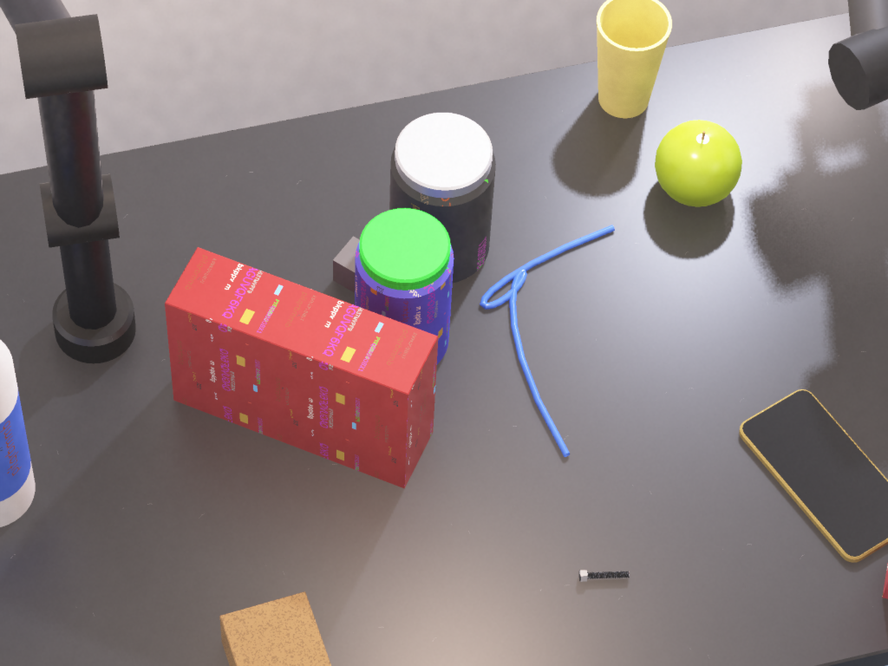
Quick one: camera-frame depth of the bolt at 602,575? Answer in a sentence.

The bolt at 602,575 is at a depth of 2.26 metres.

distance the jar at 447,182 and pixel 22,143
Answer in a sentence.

The 3D distance between the jar at 447,182 and pixel 22,143 comes to 0.78 metres.

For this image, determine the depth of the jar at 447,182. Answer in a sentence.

From the lens, the jar at 447,182 is about 2.31 metres away.

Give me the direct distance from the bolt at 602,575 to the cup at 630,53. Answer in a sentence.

Measured point to point, the bolt at 602,575 and the cup at 630,53 are 0.48 metres apart.

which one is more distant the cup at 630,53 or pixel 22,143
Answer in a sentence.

Between the cup at 630,53 and pixel 22,143, the object deeper in the scene is pixel 22,143.

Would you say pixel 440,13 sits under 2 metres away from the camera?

No

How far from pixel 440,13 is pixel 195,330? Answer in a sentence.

A straight line from pixel 195,330 to pixel 440,13 would be 0.81 metres long.

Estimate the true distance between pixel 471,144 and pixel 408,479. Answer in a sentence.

The distance of pixel 471,144 from pixel 408,479 is about 0.29 metres.

